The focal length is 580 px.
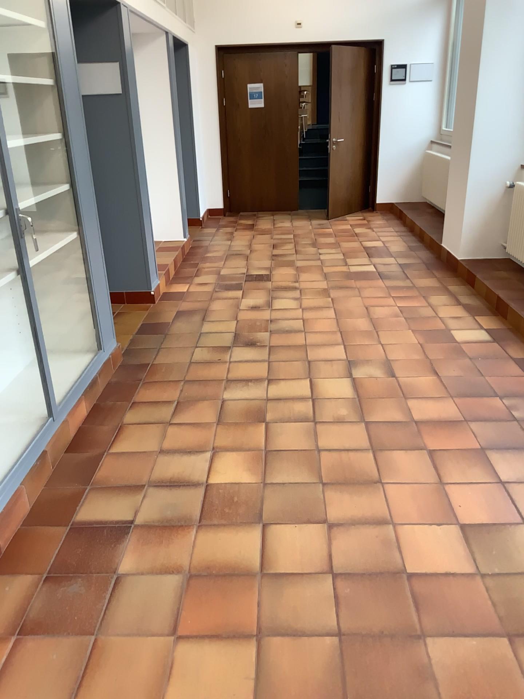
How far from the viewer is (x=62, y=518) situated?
228cm

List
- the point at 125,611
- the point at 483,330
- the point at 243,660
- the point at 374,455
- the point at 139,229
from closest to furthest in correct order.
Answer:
the point at 243,660 < the point at 125,611 < the point at 374,455 < the point at 483,330 < the point at 139,229

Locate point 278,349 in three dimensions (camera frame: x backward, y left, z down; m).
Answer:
(-3.81, -0.12, 0.05)

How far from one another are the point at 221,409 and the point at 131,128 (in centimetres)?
252

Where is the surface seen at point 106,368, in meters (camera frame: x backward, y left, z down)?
(-3.52, 0.94, 0.16)

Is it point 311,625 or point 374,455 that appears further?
point 374,455

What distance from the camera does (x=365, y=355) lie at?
368cm

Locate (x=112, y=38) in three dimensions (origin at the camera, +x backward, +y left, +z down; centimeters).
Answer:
(-425, 109, -223)

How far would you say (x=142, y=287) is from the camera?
4754mm

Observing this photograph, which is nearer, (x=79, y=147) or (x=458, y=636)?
(x=458, y=636)

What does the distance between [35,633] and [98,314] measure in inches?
79.9

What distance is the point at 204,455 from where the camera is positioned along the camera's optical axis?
2.68 metres

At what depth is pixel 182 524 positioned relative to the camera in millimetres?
2240

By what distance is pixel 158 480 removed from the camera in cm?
251

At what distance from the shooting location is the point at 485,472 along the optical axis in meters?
2.48

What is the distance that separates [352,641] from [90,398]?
2.01 metres

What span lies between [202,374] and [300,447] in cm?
99

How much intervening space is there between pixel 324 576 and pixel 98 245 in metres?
2.29

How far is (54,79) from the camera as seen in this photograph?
9.59 feet

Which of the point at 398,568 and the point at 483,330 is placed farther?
the point at 483,330

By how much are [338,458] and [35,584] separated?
1326mm

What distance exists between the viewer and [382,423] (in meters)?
2.90

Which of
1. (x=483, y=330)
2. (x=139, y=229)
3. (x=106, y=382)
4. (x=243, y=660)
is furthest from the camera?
(x=139, y=229)
